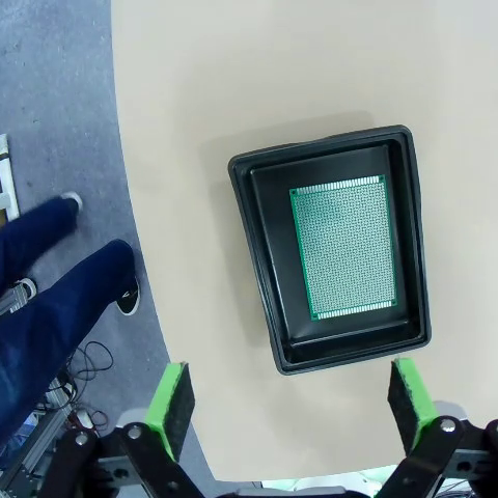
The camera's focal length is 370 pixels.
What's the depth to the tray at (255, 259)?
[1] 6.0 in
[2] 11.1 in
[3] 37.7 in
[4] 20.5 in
[2] 11.1 in
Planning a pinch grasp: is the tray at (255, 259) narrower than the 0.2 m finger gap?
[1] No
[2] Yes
[2] Yes
